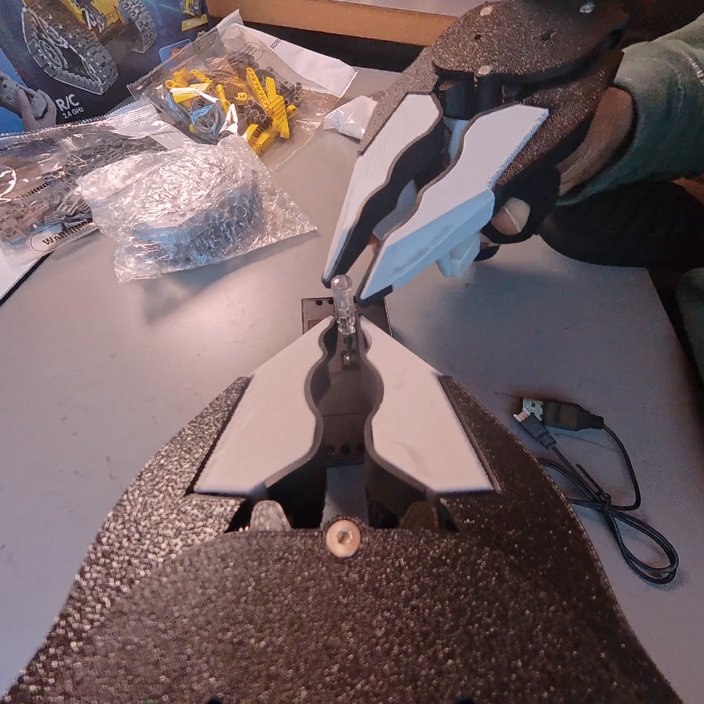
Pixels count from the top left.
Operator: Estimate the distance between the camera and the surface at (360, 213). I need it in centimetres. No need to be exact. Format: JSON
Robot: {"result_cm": 13}
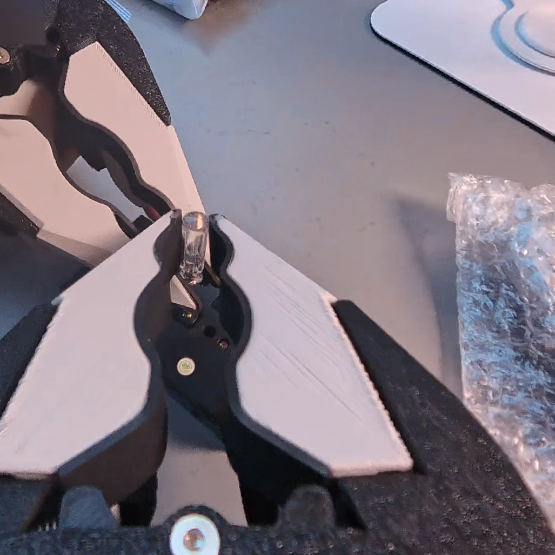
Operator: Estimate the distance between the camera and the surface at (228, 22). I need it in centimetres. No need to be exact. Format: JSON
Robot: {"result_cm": 34}
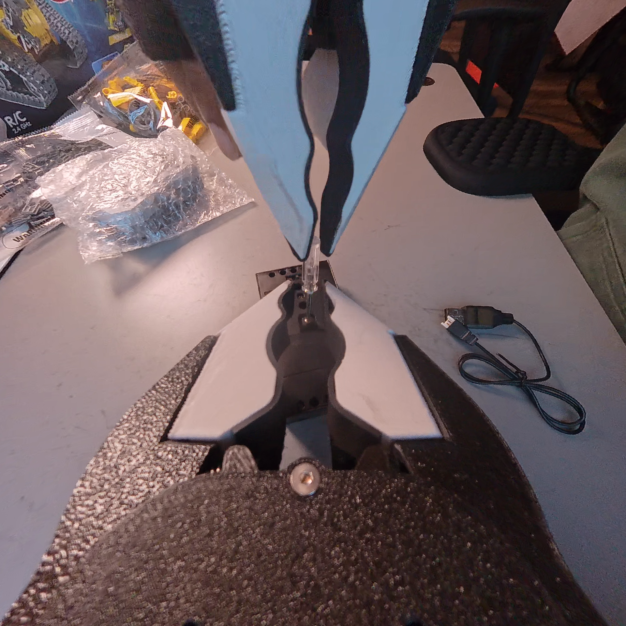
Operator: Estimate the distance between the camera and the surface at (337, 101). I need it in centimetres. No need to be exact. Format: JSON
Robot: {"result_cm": 10}
